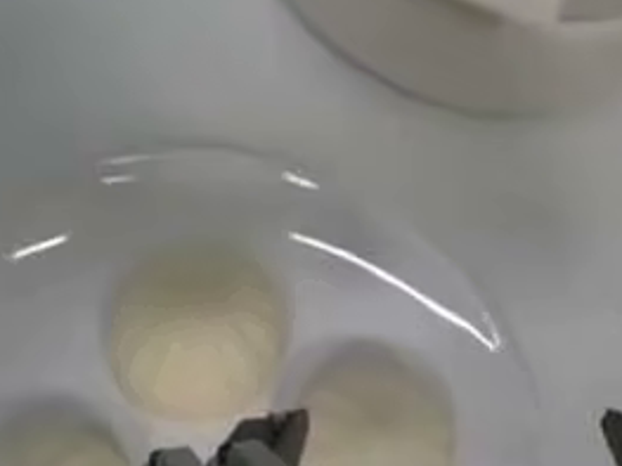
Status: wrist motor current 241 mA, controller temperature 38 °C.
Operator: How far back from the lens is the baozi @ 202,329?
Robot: 0.376m
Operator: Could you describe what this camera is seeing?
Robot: It's a blurry close-up of a few round, cream-coloured objects in what looks like a clear or pale dish with glossy edges. Part of a rounded off-white object shows at the top right, and dark gripper tips poke in along the bottom and right edges.
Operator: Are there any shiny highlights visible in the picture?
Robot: Yes, several bright white streaks of reflected light can be seen.
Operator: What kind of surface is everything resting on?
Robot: It's a smooth, plain, pale grey or whitish surface.
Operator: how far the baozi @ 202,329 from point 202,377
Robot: 0.022m
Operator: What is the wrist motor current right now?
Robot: 241 mA
